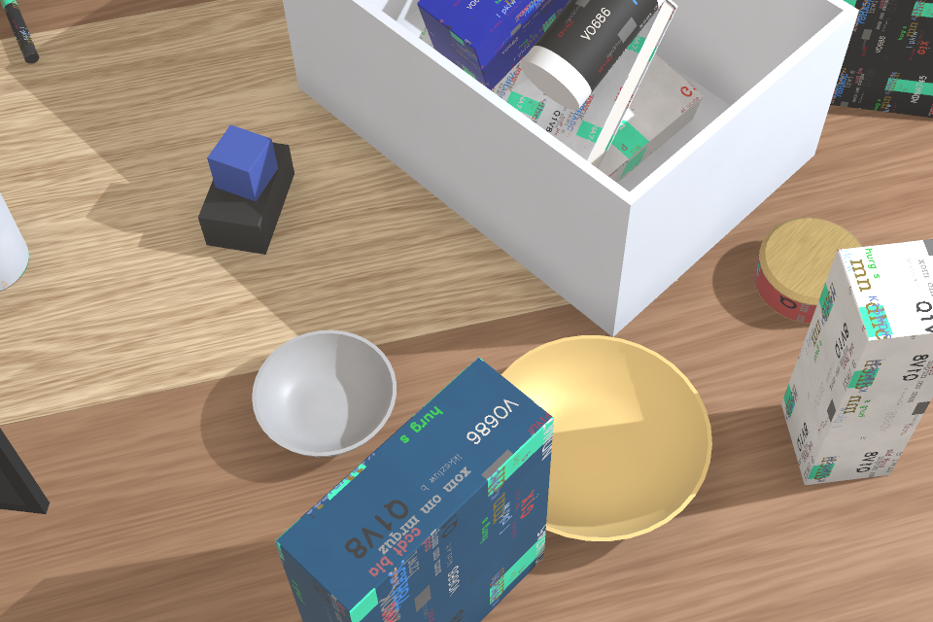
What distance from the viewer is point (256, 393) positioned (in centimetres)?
99.7

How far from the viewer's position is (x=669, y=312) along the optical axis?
1.066 m

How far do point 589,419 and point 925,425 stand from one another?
9.98 inches

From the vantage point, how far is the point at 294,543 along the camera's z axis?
2.420 feet

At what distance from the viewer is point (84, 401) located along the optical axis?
1.030 meters

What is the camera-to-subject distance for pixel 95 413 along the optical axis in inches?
40.38

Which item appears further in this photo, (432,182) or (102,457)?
(432,182)

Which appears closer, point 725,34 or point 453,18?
point 453,18

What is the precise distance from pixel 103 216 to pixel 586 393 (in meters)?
0.438

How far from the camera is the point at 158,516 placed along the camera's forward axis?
97.7cm

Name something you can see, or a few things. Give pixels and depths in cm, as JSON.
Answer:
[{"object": "block", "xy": [243, 162], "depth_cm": 105.7}, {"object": "bowl", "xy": [324, 393], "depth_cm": 102.7}]

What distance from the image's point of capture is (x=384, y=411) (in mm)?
998

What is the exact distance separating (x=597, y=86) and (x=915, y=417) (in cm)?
35.6

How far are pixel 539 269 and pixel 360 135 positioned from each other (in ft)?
0.714

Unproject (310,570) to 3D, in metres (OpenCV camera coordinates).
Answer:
(-0.085, 0.142, 0.729)

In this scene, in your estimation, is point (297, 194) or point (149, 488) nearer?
point (149, 488)

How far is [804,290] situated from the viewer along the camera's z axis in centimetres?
103.3

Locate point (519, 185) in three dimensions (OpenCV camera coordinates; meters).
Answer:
(0.040, -0.095, 1.010)
